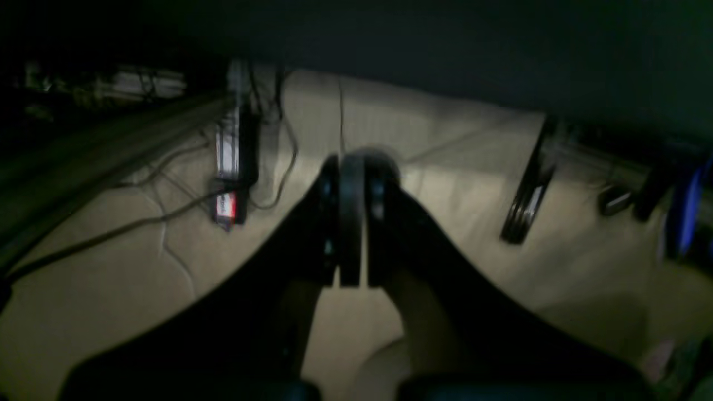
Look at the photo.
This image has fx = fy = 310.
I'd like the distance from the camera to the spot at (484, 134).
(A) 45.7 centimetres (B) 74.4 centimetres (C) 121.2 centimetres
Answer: A
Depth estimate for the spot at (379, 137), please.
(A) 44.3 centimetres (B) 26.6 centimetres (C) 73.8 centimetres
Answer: A
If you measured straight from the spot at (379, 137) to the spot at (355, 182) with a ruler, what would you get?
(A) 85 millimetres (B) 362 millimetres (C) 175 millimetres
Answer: B
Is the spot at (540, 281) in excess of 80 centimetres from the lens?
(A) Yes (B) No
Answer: B
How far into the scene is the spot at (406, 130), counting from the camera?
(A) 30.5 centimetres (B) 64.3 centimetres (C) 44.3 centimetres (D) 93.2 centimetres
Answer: C
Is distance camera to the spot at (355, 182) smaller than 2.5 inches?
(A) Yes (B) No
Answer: B
